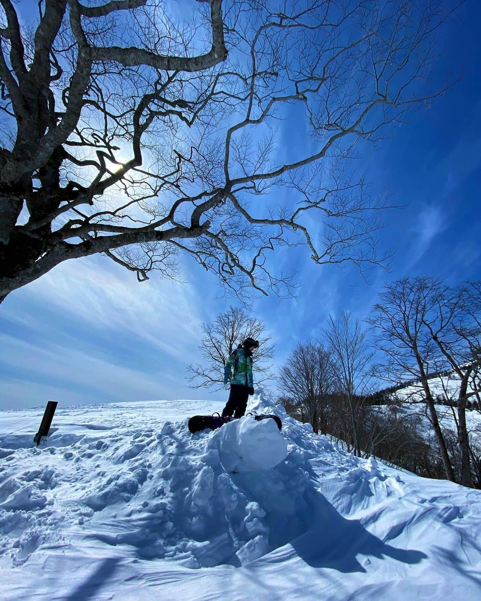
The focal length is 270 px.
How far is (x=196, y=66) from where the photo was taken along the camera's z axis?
3244 mm

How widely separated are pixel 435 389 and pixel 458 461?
14140 millimetres

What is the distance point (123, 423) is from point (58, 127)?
17.9ft

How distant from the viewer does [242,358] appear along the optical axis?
597 cm

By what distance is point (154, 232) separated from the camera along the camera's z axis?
195 inches

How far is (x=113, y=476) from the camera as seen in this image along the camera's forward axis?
3.26 m

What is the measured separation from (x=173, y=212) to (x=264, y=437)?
14.9 ft

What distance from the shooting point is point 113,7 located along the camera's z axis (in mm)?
3348

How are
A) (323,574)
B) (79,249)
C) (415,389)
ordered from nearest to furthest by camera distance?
1. (323,574)
2. (79,249)
3. (415,389)

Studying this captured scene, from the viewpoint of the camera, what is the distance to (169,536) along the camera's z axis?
250 cm

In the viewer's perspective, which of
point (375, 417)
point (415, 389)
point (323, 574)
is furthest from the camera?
point (375, 417)

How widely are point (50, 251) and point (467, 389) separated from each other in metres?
15.9

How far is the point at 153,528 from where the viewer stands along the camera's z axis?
255cm

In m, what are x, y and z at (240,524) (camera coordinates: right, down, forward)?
(0.00, 2.19, 2.67)

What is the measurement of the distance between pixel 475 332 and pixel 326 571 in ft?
44.2

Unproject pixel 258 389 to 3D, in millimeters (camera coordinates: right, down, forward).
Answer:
(647, 3128, 9555)

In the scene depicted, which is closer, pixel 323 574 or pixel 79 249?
pixel 323 574

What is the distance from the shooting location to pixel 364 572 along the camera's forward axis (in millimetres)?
1971

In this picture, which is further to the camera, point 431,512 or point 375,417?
point 375,417

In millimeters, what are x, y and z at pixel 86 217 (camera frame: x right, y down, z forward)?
(-2871, -1545, 5074)

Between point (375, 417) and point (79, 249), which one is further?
point (375, 417)

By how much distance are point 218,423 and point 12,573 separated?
3120mm

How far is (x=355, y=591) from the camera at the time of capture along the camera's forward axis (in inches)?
69.0
